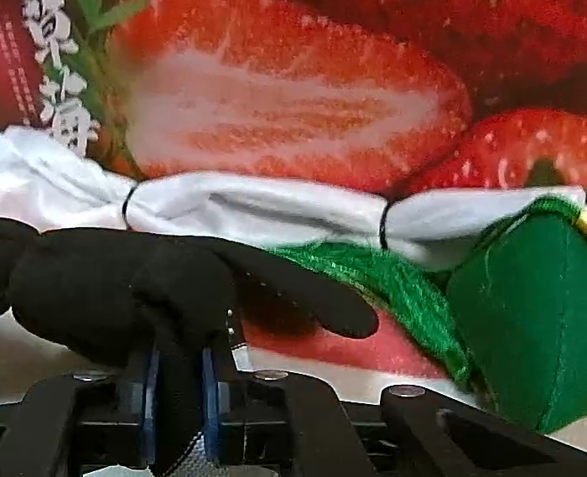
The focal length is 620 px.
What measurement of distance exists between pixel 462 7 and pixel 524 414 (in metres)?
0.132

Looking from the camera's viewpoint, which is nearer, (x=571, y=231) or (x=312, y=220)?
(x=571, y=231)

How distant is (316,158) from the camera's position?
0.848 feet

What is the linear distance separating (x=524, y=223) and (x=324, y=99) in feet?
0.310

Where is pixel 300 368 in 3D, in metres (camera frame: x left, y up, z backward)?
(-0.003, -0.045, -0.218)

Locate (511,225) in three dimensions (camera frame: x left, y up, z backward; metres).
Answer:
(-0.070, 0.003, -0.191)

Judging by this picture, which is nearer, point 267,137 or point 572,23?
point 572,23

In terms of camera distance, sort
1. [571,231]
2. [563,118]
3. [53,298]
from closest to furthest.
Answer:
[53,298], [571,231], [563,118]

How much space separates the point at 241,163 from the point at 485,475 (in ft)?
0.716

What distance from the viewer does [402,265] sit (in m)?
0.238

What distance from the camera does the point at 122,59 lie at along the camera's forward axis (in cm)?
25.7

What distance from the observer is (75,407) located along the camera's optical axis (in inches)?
3.30

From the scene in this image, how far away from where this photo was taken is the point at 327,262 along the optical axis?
0.246m

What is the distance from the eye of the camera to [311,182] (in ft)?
0.867

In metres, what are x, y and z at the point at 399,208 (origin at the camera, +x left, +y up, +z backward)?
(-0.042, 0.012, -0.247)

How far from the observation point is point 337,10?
215mm

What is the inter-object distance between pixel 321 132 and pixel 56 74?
0.425 ft

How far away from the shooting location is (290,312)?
0.767ft

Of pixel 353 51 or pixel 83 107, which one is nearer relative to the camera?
pixel 353 51

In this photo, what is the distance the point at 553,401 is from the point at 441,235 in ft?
0.294

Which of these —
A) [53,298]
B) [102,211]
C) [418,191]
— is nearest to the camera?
[53,298]

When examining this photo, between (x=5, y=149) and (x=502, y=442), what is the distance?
266 millimetres

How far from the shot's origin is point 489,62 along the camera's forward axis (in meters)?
0.210
